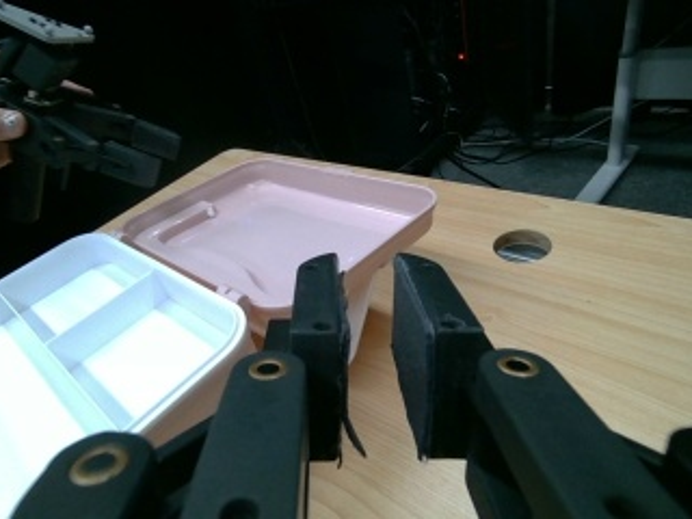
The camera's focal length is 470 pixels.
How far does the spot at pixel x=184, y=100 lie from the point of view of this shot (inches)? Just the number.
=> 52.1
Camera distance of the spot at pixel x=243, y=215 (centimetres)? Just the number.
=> 41.3
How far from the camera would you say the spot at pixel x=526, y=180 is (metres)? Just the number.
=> 1.736
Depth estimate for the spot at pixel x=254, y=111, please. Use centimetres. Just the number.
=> 151.4
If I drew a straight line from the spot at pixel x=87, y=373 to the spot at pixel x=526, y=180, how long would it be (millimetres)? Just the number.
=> 1715
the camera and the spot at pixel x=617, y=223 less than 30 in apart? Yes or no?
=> yes
